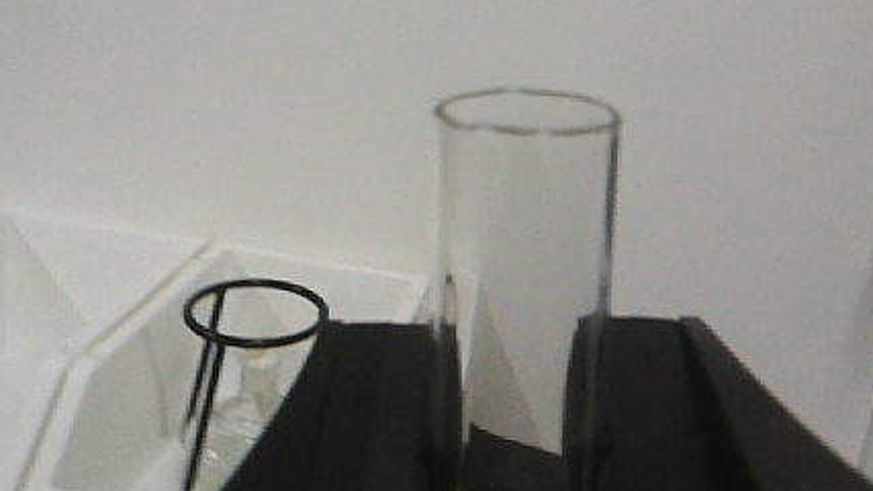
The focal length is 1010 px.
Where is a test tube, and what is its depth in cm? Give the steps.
Pixel: (526, 256)
Edge pixels: (440, 266), (609, 275)
Span in the image = sqrt((609 - 440)^2 + (275 - 266)^2) = 169 px
True span: about 2.1 cm
Depth = focal length * true span / span in the image = 1010 * 2.1 / 169 = 12.6 cm
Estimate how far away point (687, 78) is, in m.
0.643
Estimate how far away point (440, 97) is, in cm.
66.3
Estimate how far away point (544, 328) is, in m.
0.111
